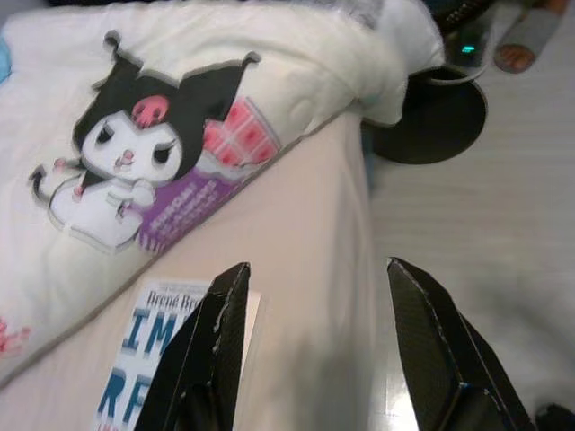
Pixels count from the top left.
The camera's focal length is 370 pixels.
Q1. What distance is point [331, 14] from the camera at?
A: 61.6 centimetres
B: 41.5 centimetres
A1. B: 41.5 centimetres

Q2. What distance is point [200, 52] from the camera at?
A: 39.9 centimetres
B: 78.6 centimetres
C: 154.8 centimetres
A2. A: 39.9 centimetres

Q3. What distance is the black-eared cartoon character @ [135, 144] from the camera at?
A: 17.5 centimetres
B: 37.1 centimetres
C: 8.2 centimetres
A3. B: 37.1 centimetres

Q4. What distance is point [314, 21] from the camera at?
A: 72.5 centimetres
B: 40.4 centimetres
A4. B: 40.4 centimetres

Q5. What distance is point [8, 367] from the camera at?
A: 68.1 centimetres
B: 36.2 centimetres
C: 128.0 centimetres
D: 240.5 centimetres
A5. B: 36.2 centimetres

